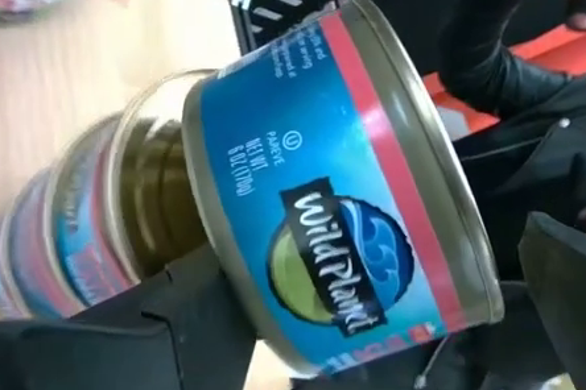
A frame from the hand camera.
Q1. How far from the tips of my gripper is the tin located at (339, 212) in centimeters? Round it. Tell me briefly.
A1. Around 4 centimeters, I'd say.

